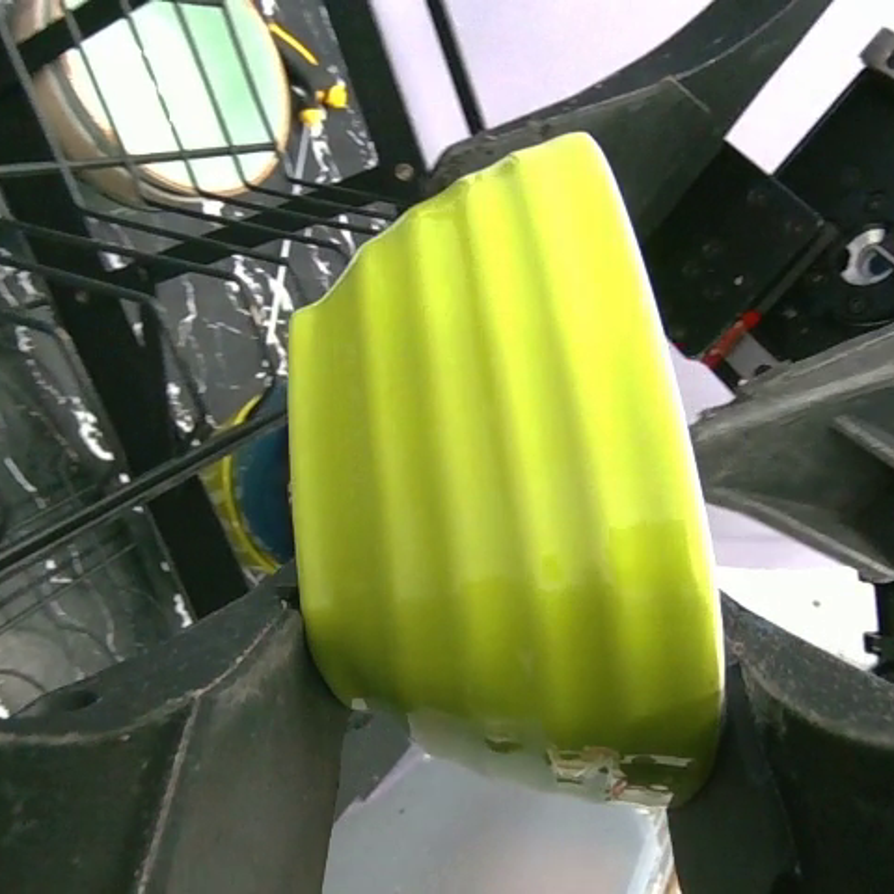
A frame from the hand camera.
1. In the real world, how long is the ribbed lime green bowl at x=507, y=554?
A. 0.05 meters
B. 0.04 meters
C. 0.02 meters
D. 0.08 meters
D.
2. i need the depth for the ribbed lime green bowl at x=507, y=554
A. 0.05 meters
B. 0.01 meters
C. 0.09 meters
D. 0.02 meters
C.
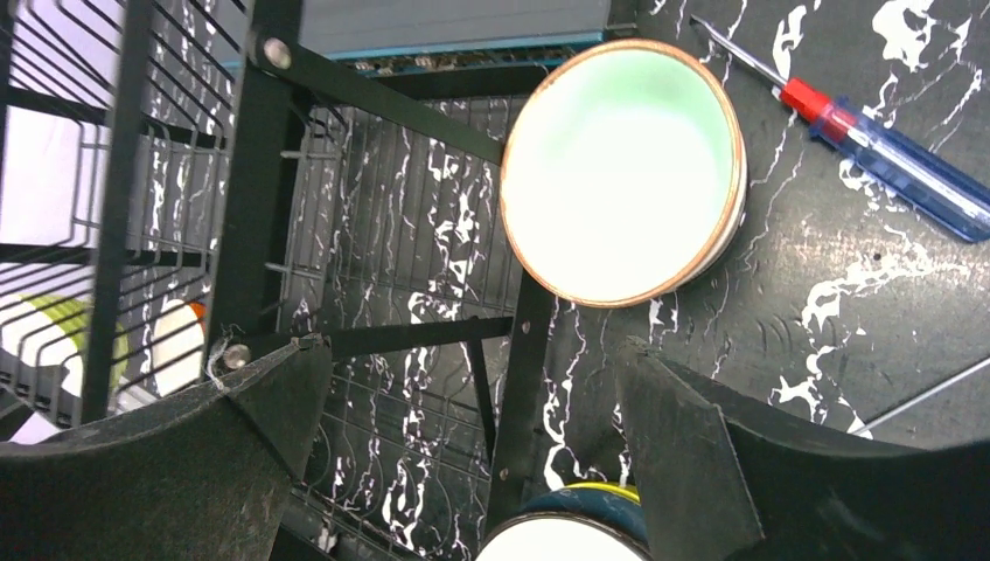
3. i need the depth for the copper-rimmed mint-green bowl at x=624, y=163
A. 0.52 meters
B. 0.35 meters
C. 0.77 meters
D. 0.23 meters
D.
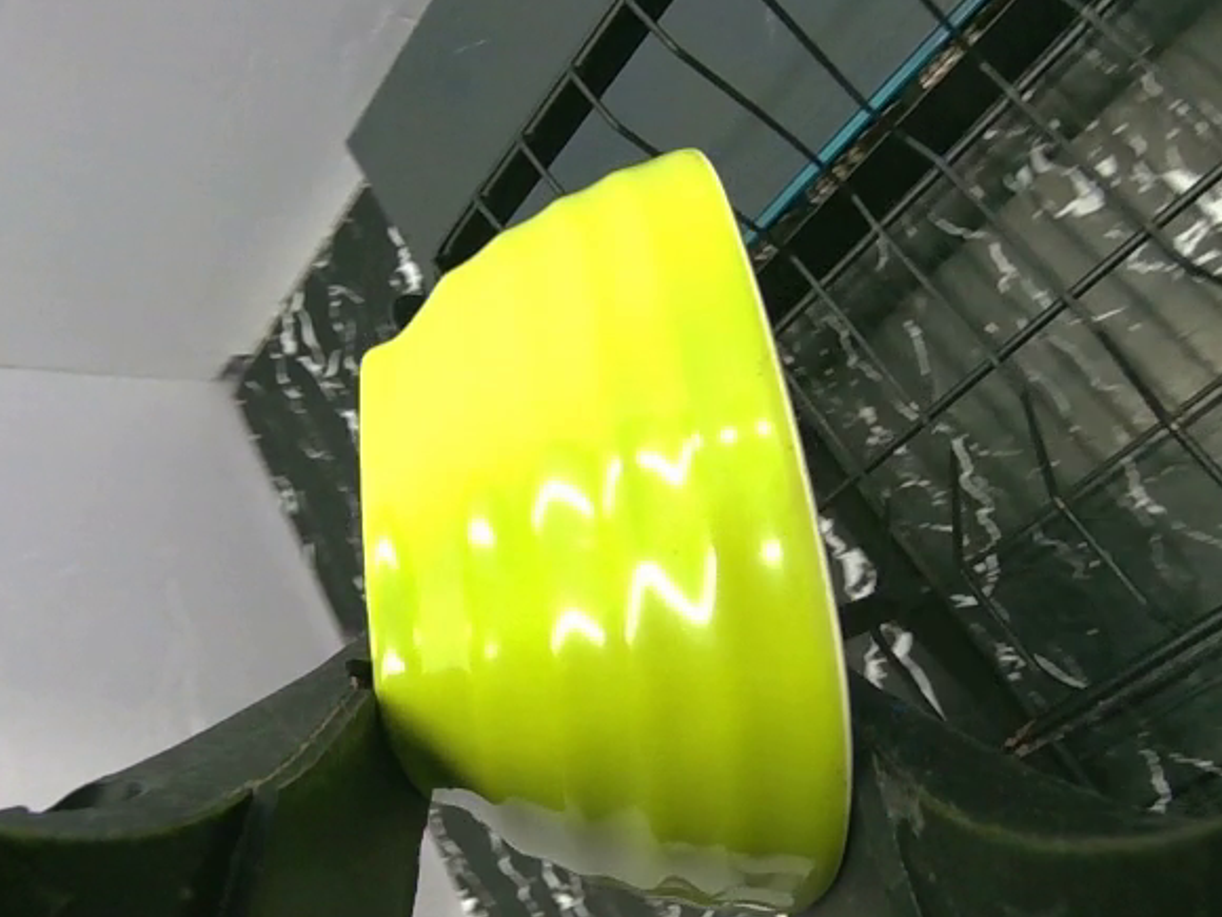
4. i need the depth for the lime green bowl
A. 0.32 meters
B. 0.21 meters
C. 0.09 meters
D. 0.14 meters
C.
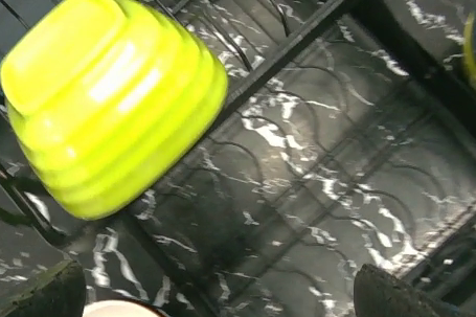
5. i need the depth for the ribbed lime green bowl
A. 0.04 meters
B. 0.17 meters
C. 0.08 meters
B.
